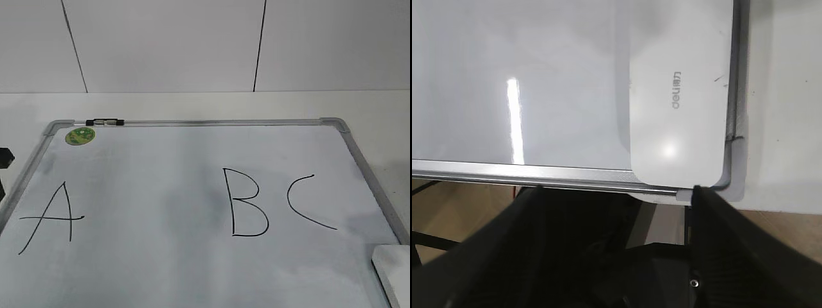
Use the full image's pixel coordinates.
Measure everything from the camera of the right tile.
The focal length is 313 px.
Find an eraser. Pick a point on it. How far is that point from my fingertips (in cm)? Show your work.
Where the fingertips would meet: pixel (615, 208), depth ≈ 12.1 cm
Eraser: pixel (681, 115), depth ≈ 19.8 cm
Forward = object depth - fingertip depth = 19.8 - 12.1 = 7.7 cm
Right of the fingertips ≈ 4.1 cm
Down from the fingertips ≈ -4.2 cm
Straight-line distance = √(forward² + right² + down²) = √(7.7² + 4.1² + (-4.2)²) = 9.7 cm
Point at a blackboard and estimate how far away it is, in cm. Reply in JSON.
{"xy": [540, 83], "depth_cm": 25.4}
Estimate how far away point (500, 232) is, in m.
0.086
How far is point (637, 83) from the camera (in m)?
0.201
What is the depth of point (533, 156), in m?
0.269
